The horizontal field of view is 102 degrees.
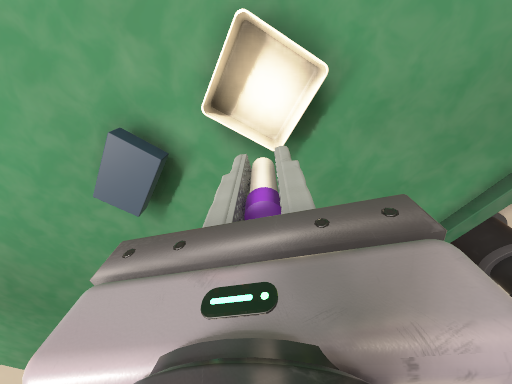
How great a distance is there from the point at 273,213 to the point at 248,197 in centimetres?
2.1

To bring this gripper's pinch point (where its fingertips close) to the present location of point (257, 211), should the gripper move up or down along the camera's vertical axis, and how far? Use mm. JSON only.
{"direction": "down", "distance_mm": 37}

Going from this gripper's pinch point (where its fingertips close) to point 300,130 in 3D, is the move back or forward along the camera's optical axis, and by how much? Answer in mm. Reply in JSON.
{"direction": "forward", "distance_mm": 143}

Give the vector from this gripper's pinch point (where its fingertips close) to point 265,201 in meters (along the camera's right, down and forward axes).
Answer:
(-0.001, 0.031, -0.067)

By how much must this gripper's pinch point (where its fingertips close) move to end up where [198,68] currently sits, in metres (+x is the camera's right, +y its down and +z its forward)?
(-0.086, -0.146, 0.105)

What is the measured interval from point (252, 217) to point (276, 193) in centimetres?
2.2

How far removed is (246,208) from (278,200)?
0.064 ft

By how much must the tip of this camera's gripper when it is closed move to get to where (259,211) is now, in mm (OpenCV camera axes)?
(-5, 37, -66)

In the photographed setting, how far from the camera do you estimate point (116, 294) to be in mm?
61

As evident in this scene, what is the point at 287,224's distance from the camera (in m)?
0.071

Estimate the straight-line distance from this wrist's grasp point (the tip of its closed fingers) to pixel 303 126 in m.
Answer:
0.173

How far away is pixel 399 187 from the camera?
372 mm

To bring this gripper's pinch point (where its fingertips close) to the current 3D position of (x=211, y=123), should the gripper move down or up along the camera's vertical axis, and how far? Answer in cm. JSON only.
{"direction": "up", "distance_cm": 8.2}

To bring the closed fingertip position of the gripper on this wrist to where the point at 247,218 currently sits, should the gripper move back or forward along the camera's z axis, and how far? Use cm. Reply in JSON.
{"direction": "back", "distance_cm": 6.2}

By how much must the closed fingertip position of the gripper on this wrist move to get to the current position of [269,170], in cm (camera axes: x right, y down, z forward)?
(0.4, 0.9, -2.4)

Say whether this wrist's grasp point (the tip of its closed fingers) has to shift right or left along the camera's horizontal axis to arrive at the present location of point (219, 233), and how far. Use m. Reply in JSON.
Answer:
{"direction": "left", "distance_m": 0.020}

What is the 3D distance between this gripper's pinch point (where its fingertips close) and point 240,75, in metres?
0.174

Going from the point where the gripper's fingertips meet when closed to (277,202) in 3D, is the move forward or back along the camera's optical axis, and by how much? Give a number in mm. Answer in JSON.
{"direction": "back", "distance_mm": 64}

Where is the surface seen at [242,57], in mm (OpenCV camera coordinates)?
(-18, -179, 277)

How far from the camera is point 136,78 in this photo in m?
0.298
